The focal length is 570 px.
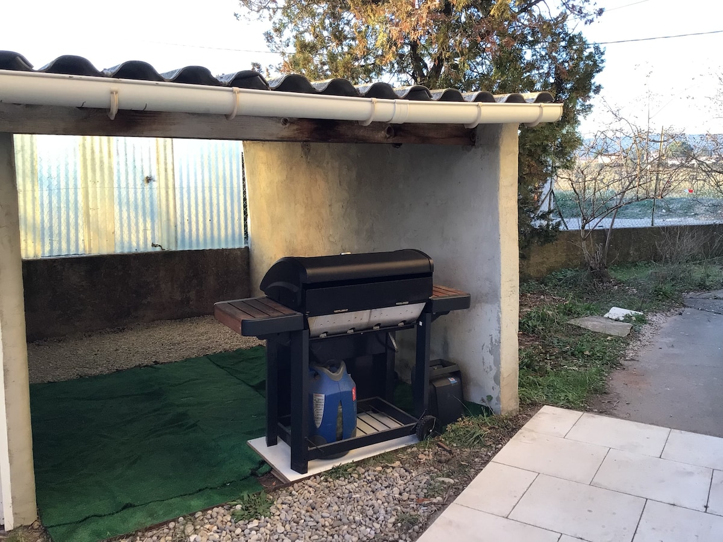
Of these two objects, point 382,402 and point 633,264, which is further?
point 633,264

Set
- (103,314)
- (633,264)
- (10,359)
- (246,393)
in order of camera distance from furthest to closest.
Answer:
(633,264), (103,314), (246,393), (10,359)

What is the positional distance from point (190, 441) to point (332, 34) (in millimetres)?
6304

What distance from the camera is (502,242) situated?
166 inches

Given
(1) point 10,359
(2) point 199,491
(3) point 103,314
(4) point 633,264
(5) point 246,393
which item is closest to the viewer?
(1) point 10,359

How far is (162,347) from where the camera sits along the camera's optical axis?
656cm

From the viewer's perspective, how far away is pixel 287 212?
692 cm

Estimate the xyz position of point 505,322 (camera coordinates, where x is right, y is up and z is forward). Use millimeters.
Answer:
(1086, -388, 4309)

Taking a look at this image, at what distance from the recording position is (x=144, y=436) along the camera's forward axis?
423 centimetres

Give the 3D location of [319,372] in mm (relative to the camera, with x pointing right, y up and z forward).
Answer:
(-275, -667, 3760)

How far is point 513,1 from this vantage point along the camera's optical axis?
22.0 ft

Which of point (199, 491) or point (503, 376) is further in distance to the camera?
point (503, 376)

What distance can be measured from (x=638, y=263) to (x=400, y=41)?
6266mm

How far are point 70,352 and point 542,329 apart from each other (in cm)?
536

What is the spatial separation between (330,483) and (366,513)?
387 mm

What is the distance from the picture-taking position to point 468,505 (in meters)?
3.25

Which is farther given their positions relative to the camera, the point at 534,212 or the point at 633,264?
the point at 633,264

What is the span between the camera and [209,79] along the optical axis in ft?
9.14

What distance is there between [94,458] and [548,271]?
772 centimetres

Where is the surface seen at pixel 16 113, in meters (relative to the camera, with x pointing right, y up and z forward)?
(-1.69, 0.77, 2.80)

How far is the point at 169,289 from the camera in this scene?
24.6ft

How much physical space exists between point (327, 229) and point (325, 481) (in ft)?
10.1

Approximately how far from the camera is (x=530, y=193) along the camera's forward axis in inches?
305
